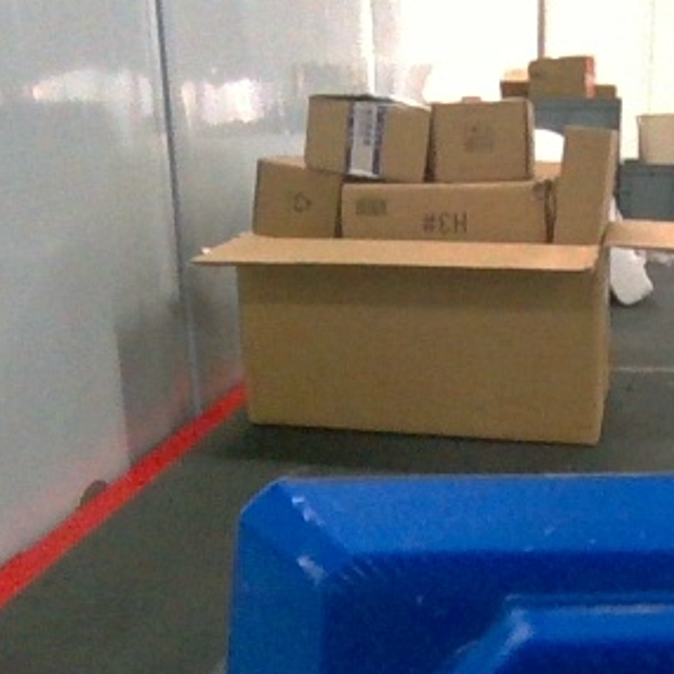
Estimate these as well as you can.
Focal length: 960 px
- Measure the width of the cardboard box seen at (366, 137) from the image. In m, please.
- Somewhere near 0.092 m.
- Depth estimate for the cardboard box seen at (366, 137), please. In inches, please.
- About 45.9 in from the camera.
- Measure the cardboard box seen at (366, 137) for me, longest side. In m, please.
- Looks like 0.150 m.
